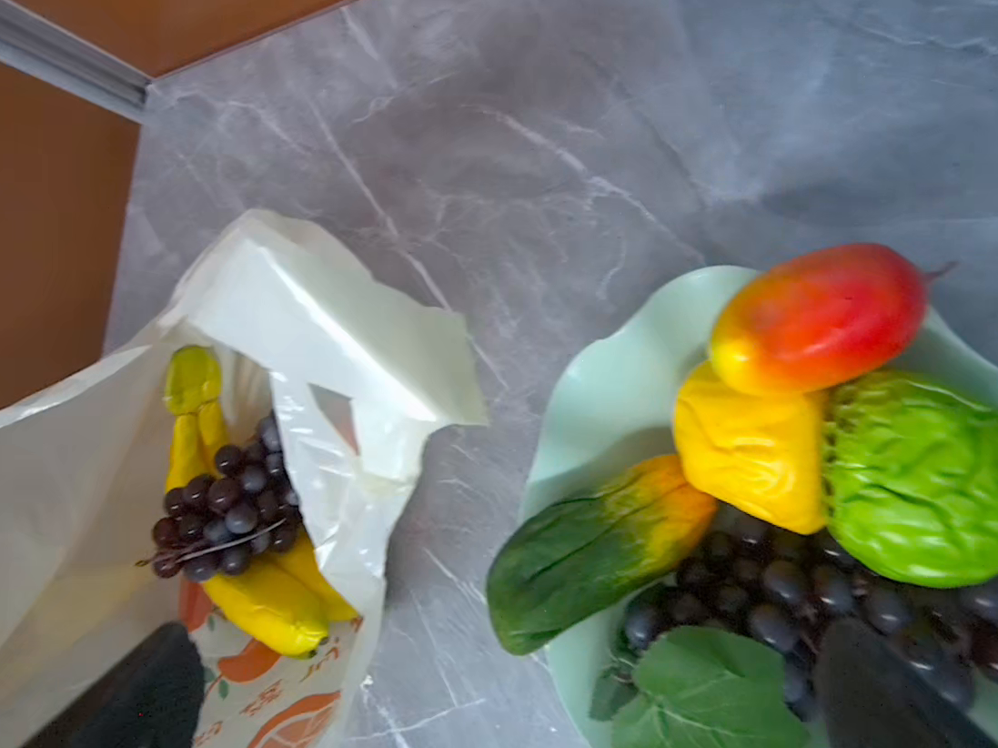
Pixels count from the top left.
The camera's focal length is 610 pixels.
1. If a push sent the green fruit near 929,463 sliding away from the green leaf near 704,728, which direction would it head from the camera's viewpoint, right or left?
Right.
2. With image rows numbered from the top starting at zero, is the row number of the green leaf larger than that of the green fruit near 929,463?
Yes.
3. If someone who confuses left with right were asked to point at the object on the left here, which would they point at, the green fruit near 929,463 or the green leaf?
The green fruit.
